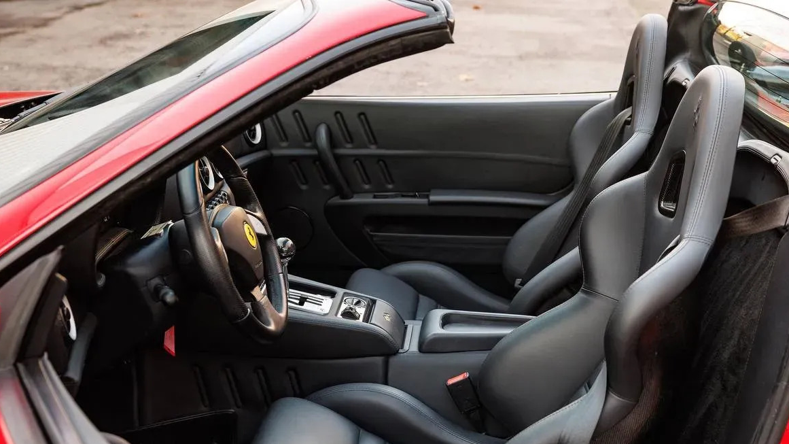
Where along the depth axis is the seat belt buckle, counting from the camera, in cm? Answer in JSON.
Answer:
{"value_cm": 221}
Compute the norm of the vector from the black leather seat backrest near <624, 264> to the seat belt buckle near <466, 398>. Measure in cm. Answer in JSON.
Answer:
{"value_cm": 48}
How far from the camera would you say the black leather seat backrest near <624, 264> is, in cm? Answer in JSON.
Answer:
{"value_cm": 187}
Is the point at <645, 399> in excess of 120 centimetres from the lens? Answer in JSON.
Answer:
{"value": true}
